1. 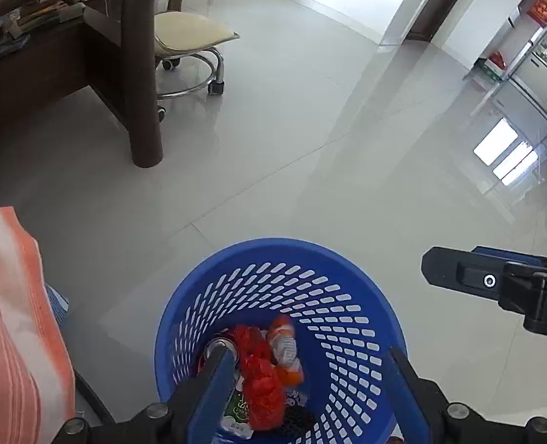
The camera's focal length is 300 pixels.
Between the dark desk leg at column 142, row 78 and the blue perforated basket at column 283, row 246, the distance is 428 millimetres.
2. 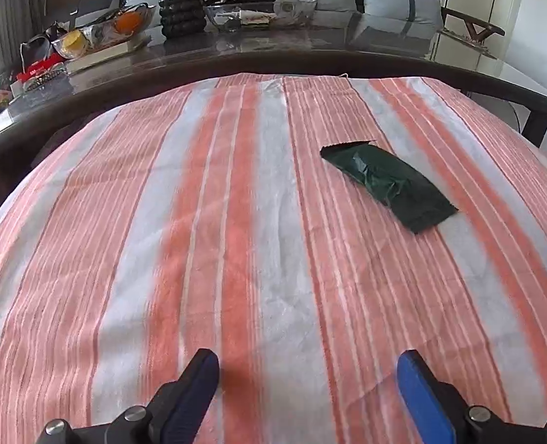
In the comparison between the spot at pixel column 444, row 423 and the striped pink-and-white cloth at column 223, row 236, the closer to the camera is the spot at pixel column 444, row 423.
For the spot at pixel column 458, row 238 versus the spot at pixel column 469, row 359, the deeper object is the spot at pixel column 458, row 238.
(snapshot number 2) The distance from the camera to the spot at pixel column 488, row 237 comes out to 162 millimetres.
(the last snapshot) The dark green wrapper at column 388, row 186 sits 177 millimetres from the camera.
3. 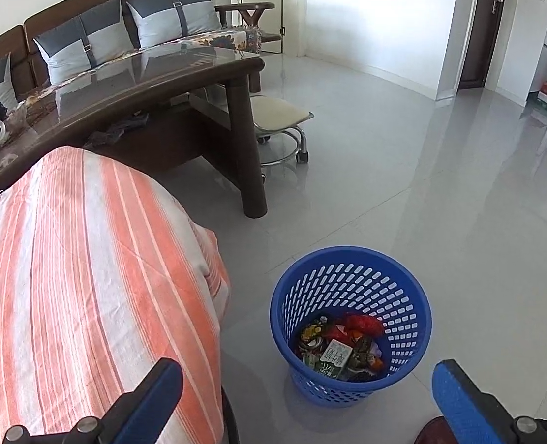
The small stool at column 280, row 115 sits 1005 millimetres from the camera.
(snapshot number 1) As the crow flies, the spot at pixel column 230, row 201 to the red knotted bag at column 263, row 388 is 398 millimetres.
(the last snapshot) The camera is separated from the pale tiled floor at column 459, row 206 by 980 millimetres.
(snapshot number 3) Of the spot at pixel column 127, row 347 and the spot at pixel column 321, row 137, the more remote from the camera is the spot at pixel column 321, row 137.
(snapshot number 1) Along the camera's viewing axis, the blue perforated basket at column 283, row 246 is 308 millimetres out.
